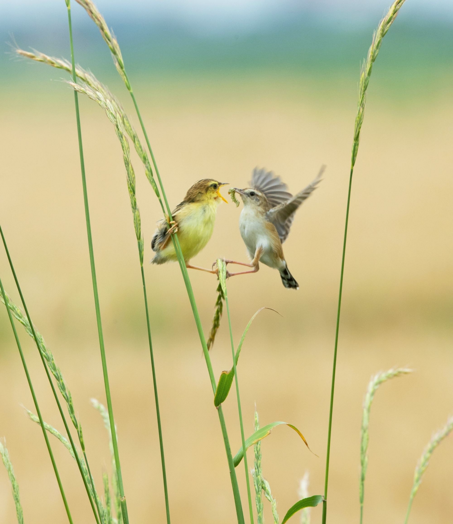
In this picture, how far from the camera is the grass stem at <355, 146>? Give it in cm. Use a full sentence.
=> The depth of the grass stem at <355, 146> is 48.2 centimeters.
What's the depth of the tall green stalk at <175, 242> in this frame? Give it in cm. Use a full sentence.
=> Seen from the camera, the tall green stalk at <175, 242> lies at a depth of 47.4 centimeters.
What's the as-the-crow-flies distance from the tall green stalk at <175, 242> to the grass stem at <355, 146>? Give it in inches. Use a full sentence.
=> A straight line from the tall green stalk at <175, 242> to the grass stem at <355, 146> would be 4.7 inches long.
